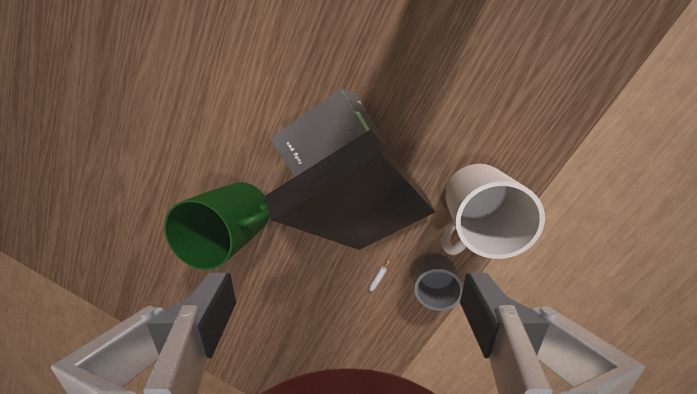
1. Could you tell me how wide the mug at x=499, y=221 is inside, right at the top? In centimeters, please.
Approximately 7.0 centimeters.
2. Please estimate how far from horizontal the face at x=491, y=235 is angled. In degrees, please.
Approximately 90°.
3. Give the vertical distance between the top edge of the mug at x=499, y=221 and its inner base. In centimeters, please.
Approximately 9.6 centimeters.
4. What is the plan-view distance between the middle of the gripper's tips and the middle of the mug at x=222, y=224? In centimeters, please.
Approximately 22.0 centimeters.
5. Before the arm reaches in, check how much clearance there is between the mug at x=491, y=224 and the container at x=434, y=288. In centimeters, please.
Approximately 3.3 centimeters.
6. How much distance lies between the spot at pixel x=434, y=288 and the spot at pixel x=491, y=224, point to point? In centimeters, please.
Approximately 12.6 centimeters.
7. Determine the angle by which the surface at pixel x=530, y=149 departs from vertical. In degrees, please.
Approximately 90°.
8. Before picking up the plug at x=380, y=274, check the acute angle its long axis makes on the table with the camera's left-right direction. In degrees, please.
Approximately 64°.
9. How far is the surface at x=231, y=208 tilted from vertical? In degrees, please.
Approximately 1°.
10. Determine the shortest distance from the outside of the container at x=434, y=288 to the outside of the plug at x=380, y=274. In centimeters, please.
Approximately 3.8 centimeters.
